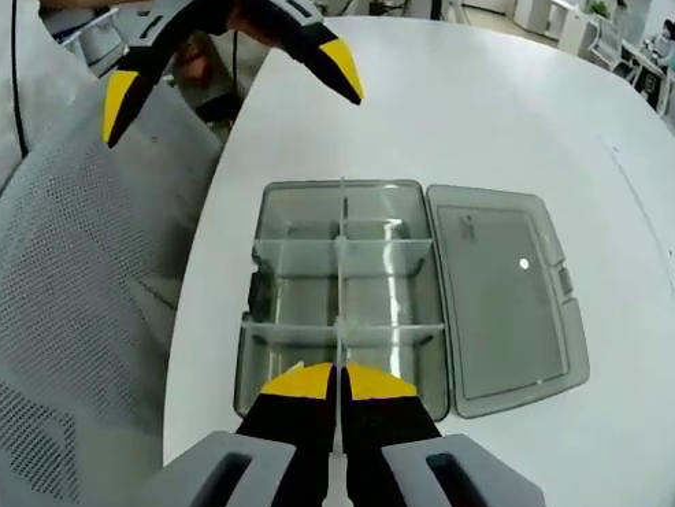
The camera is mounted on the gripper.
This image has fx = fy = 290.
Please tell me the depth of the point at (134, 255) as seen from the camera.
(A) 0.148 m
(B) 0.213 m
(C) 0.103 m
B
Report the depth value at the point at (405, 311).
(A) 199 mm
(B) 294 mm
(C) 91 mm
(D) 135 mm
A
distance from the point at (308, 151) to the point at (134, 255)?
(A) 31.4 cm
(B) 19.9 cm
B
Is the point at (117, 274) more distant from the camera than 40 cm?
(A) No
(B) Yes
A
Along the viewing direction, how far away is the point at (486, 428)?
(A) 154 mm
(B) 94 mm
A
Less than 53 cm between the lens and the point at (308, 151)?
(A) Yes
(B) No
A
